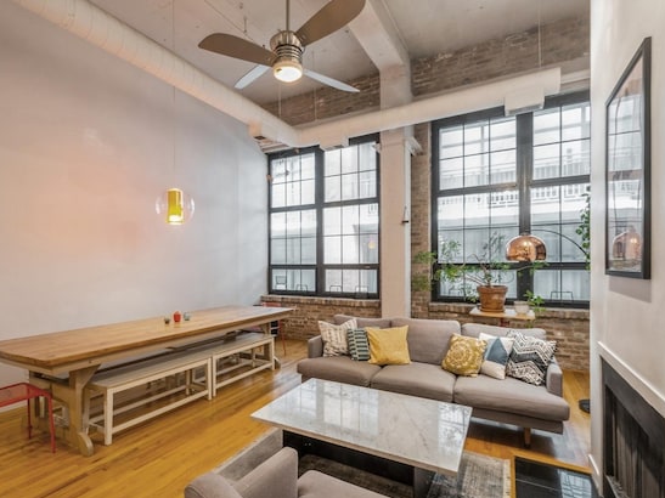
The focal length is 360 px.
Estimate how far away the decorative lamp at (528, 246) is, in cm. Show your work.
Edge pixels: (506, 247), (546, 247)
Real size ≈ 38.6 cm
Apparent size = 546 − 506 = 40 px
Distance = focal length × real size ÷ apparent size = 360 × 38.6 ÷ 40 = 347.4 cm
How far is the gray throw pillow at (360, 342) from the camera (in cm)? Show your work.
Edge pixels: (356, 328), (360, 361)
Real size ≈ 34.7 cm
Apparent size = √((360 − 356)² + (361 − 328)²) = 33 px
Distance = focal length × real size ÷ apparent size = 360 × 34.7 ÷ 33 = 378.5 cm
